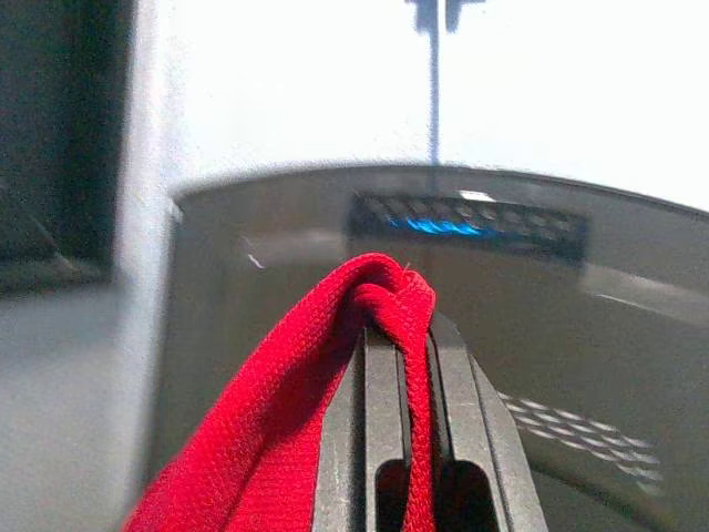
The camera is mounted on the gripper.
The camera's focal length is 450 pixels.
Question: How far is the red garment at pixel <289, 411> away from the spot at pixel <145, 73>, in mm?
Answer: 563

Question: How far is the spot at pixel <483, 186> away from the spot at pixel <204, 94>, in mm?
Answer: 359

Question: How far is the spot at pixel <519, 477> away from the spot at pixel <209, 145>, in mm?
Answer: 507

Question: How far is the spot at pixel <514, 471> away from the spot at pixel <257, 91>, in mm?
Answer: 465

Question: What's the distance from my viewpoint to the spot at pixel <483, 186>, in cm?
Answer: 28.5

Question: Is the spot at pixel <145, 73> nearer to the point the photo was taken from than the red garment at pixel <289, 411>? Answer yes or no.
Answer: No

